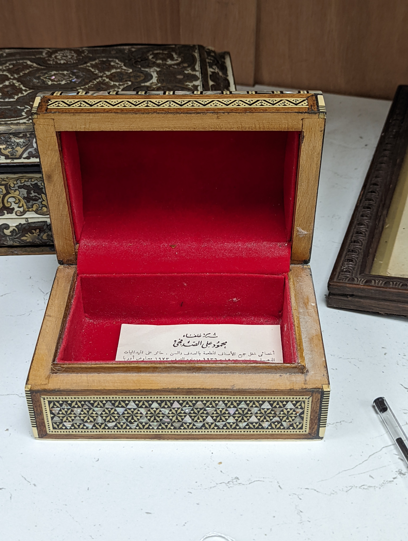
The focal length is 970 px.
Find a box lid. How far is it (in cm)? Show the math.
Location: (182, 179)
Edge pixels: (45, 177), (316, 181)
Apparent size = √((316 - 45)² + (181 - 177)²) = 271 px
Physical size ≈ 17.5 cm
Distance = focal length · physical size / apparent size = 970 · 17.5 / 271 = 62.6 cm
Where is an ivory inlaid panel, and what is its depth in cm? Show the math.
Location: (178, 415)
Edge pixels: (45, 415), (308, 415)
Apparent size = 308 - 45 = 263 px
Physical size ≈ 14.6 cm
Distance = focal length · physical size / apparent size = 970 · 14.6 / 263 = 53.8 cm
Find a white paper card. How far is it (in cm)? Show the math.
Location: (200, 343)
Edge pixels: (119, 343), (280, 343)
Apparent size = 280 - 119 = 161 px
Physical size ≈ 10.3 cm
Distance = focal length · physical size / apparent size = 970 · 10.3 / 161 = 62.1 cm
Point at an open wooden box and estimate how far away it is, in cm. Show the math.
Location: (180, 262)
Edge pixels: (172, 438), (186, 95)
Apparent size = √((186 - 172)² + (438 - 95)²) = 343 px
Physical size ≈ 21.5 cm
Distance = focal length · physical size / apparent size = 970 · 21.5 / 343 = 60.8 cm
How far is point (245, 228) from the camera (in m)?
0.631
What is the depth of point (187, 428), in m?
0.545
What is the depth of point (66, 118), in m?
0.551
